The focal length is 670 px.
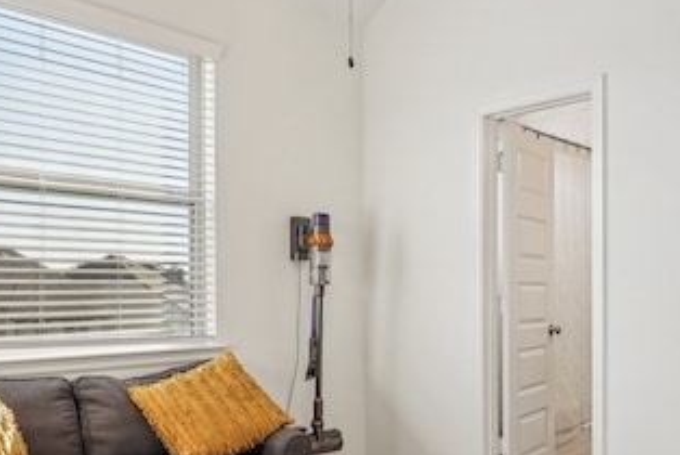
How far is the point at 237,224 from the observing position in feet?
12.3

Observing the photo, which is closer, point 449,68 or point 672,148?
point 672,148

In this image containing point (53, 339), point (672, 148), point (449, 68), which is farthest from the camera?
point (449, 68)

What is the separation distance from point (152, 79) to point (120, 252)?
872mm

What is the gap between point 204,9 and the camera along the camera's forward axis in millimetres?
3744

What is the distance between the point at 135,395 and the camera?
3.04 m

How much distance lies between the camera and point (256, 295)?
12.4 ft

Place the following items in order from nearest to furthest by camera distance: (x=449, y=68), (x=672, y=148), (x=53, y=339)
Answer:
1. (x=672, y=148)
2. (x=53, y=339)
3. (x=449, y=68)

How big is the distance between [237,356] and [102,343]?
661mm

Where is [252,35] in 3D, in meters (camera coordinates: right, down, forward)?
(-0.44, -1.02, 3.90)

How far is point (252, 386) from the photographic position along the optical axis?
318 cm

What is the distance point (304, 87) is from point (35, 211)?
1590 millimetres

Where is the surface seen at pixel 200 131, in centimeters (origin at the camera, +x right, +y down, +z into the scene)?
(-69, -48, 375)

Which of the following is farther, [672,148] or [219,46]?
[219,46]

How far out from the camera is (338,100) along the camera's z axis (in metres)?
4.24

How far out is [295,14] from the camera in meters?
4.09

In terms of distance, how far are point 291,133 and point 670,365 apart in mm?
2407

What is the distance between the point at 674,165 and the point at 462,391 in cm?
163

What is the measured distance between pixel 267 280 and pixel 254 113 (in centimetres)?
91

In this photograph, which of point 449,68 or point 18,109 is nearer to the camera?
point 18,109

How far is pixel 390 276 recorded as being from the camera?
4.05 metres

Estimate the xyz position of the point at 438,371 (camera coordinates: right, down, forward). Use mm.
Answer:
(561, 816, 3710)

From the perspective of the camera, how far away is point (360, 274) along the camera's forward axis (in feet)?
13.9
